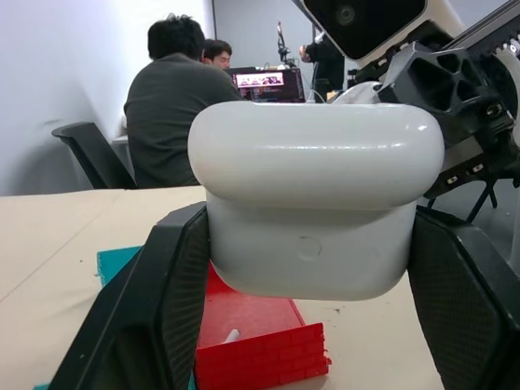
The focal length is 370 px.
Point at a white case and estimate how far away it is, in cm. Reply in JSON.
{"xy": [315, 208], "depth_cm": 8.2}
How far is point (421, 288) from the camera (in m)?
0.087
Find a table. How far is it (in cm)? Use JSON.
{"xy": [68, 255], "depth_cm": 50.3}
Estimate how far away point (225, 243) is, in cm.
9.2
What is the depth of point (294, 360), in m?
0.277
